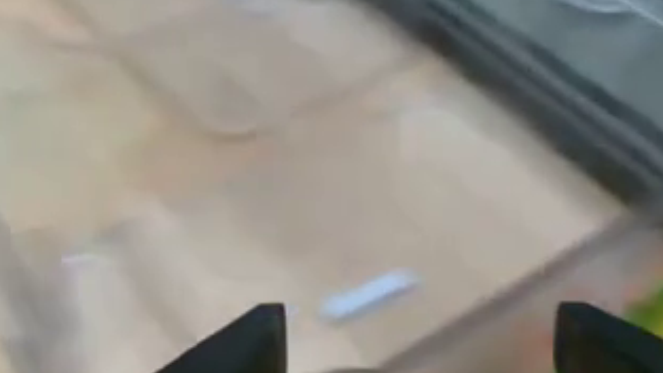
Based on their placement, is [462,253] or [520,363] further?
[462,253]

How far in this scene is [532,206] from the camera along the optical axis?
327mm

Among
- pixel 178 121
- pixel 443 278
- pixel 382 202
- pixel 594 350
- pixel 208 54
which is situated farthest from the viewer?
pixel 208 54

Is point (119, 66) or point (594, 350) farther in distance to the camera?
point (119, 66)

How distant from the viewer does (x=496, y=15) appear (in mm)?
384

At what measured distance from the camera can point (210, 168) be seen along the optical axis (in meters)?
0.336

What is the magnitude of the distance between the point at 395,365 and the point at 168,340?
90 millimetres

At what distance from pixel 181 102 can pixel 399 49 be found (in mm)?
132

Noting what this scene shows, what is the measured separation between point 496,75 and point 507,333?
15.8cm

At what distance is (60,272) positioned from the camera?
0.950ft

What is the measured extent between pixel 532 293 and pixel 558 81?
125 mm

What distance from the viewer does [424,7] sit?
41.3 centimetres

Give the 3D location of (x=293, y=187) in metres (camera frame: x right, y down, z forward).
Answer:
(-0.018, 0.001, 0.330)

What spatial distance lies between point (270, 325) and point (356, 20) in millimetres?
357

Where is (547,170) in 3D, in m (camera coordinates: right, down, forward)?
(0.110, -0.008, 0.344)

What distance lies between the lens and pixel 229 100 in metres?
0.370

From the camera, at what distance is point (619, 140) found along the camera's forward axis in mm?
334

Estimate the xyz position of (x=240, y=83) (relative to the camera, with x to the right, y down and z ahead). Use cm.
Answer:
(-5.0, -5.6, 38.1)

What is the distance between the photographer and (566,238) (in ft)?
1.028

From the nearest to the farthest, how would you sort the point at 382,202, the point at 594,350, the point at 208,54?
the point at 594,350 < the point at 382,202 < the point at 208,54

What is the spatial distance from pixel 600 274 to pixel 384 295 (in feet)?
0.321

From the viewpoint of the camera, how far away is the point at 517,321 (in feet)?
0.924

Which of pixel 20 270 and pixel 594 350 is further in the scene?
pixel 20 270
